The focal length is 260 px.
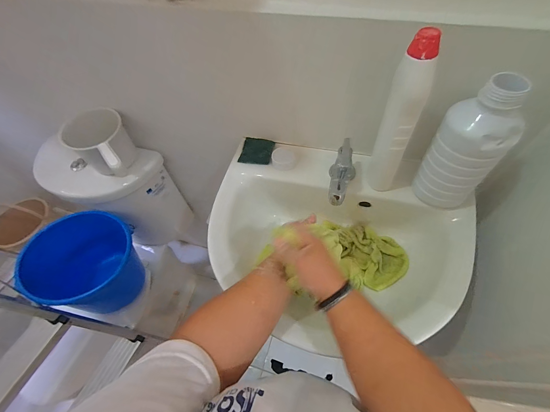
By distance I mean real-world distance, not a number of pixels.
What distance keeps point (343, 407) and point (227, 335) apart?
0.476ft

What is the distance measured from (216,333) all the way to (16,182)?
162.9 centimetres

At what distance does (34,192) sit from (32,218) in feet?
0.493

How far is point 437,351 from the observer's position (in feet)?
1.737

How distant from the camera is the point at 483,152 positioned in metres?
0.342

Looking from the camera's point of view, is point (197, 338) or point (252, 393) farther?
point (197, 338)

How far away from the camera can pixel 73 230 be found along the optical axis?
2.596ft

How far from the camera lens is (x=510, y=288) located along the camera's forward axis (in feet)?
1.326

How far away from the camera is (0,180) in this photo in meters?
1.261

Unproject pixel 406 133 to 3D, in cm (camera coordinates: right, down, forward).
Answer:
(19.7, -10.9, 38.5)

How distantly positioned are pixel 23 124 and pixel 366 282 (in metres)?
1.609

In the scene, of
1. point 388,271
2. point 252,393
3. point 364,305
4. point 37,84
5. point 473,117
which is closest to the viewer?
point 252,393

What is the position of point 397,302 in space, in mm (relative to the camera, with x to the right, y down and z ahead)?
(210, 166, 442)

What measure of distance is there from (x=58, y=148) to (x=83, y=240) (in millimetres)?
293

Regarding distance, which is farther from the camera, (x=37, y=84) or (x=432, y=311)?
(x=37, y=84)

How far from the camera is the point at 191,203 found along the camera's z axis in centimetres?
98.5

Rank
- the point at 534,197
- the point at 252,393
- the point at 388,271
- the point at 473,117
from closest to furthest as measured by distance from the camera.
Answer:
the point at 252,393 < the point at 473,117 < the point at 534,197 < the point at 388,271

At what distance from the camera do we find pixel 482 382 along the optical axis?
44.4cm

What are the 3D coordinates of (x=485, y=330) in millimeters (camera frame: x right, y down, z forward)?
(364, 216, 444)

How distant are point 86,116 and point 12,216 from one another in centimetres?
121.1

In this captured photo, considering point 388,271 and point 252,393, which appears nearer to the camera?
point 252,393

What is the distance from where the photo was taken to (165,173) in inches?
31.19

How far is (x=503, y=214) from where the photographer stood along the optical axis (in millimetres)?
446
